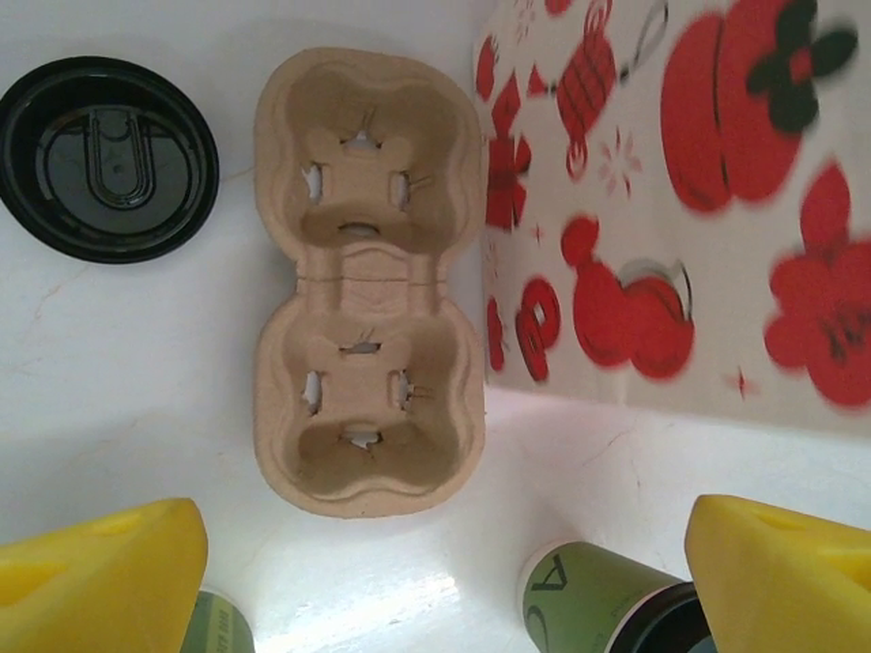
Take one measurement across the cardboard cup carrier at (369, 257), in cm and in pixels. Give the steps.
Physical size ≈ 21.3 cm
Endpoints: (369, 53), (369, 517)
Apparent size = 517 - 53 = 464 px
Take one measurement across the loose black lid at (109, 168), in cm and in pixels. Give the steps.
Physical size ≈ 8.9 cm
Endpoints: (109, 59), (109, 263)
Apparent size = 263 - 59 = 204 px
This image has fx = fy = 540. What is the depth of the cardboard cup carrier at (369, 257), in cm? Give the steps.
Depth = focal length * physical size / apparent size = 540 * 21.3 / 464 = 24.8 cm
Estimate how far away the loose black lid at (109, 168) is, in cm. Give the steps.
Depth = focal length * physical size / apparent size = 540 * 8.9 / 204 = 23.6 cm
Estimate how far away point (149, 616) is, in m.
0.078
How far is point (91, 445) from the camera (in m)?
0.248
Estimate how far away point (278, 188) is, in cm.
23.6
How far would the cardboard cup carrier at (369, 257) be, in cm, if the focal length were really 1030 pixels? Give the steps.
Depth = focal length * physical size / apparent size = 1030 * 21.3 / 464 = 47.3 cm
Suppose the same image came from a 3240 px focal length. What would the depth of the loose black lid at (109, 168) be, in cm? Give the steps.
Depth = focal length * physical size / apparent size = 3240 * 8.9 / 204 = 141.4 cm
